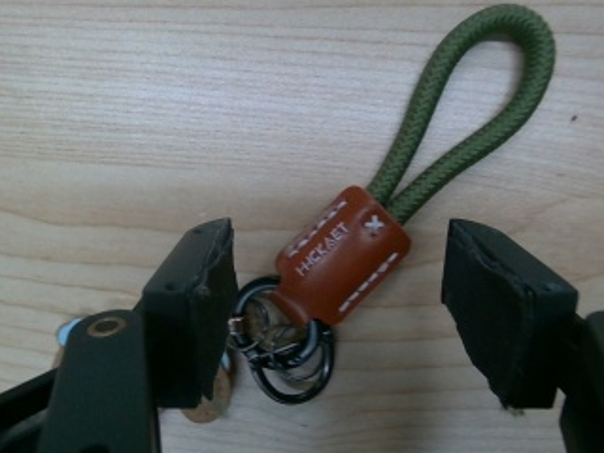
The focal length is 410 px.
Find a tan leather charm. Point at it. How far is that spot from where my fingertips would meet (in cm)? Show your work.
Where the fingertips would meet: pixel (339, 250), depth: about 11.2 cm
Tan leather charm: pixel (338, 259), depth: about 10.8 cm
Forward = object depth - fingertip depth = 10.8 - 11.2 = -0.4 cm
Right of the fingertips: about 0.0 cm
Down from the fingertips: about 0.2 cm
Distance = sqrt(forward^2 + right^2 + down^2) = sqrt((-0.4)^2 + 0.0^2 + 0.2^2) = 0.4 cm
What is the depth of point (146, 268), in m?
0.126
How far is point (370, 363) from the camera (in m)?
0.123
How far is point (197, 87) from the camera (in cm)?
12.0
